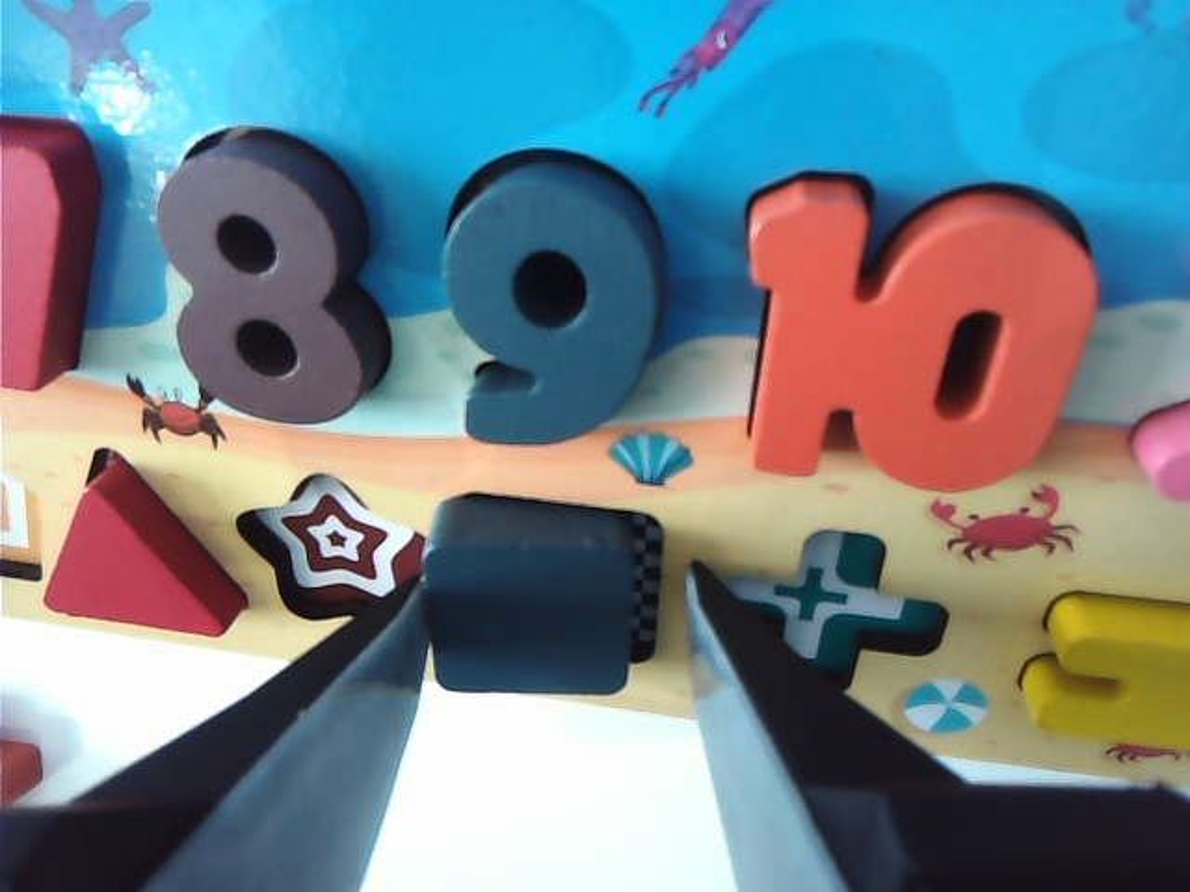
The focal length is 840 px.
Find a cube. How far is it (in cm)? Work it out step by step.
Pixel: (536, 595)
Opposite edges: (537, 693), (545, 502)
Size in pixels = √((545 - 537)² + (693 - 502)²) = 191 px
Real size ≈ 2.9 cm
Distance from the camera = focal length × real size / size in pixels = 840 × 2.9 / 191 = 12.8 cm
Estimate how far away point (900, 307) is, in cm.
10.0
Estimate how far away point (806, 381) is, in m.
0.107
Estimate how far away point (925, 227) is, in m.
0.098
